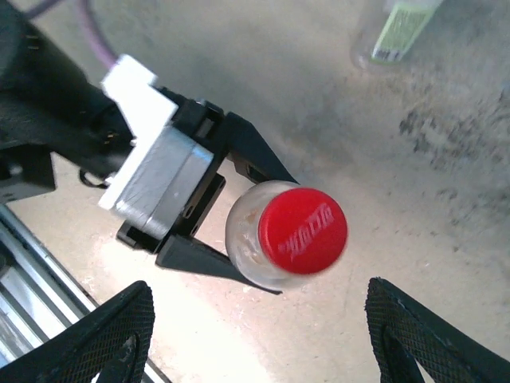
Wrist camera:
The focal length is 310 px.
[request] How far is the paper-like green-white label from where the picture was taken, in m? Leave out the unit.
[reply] 0.266
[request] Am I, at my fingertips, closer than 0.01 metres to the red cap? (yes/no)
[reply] No.
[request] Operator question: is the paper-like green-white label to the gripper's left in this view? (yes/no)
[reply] No.
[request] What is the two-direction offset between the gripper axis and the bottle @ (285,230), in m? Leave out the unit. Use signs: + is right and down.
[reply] [0.008, -0.014]
